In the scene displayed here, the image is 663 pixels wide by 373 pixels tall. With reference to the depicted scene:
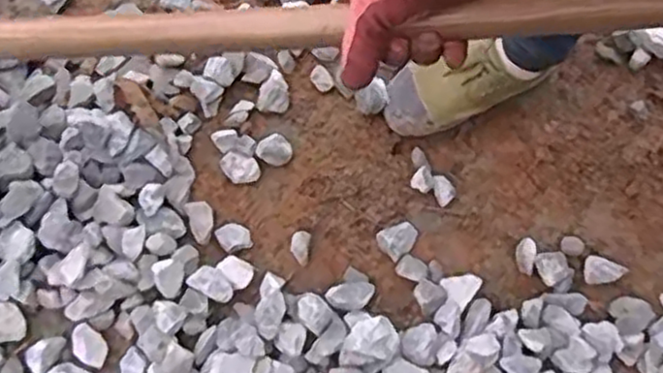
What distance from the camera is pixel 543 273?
799 millimetres

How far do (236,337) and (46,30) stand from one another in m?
0.365

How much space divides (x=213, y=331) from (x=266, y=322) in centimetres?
5.6

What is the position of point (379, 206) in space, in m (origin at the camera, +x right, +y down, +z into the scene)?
(0.052, 0.020, 0.825)

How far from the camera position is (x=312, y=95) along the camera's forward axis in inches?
33.65

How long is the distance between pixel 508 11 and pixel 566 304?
1.394 ft

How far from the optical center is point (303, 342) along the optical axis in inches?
29.48

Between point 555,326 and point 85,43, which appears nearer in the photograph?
point 85,43

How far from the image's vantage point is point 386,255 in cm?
81.2

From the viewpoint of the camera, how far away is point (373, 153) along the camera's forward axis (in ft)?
2.766

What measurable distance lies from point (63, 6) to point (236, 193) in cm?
31.1

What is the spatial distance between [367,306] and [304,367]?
9.2 cm

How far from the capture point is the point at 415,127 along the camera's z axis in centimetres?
83.2

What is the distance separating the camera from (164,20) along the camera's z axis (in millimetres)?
491

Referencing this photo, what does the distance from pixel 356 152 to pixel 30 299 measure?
0.379 m

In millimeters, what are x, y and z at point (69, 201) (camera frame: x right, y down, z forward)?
(-273, 13, 748)

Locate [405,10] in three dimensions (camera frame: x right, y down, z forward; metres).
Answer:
(0.045, -0.109, 0.441)

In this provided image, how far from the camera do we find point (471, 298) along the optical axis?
78.7 centimetres

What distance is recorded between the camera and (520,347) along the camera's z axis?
76.5cm

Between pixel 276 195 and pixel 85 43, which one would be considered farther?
pixel 276 195

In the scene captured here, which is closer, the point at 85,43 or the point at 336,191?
the point at 85,43
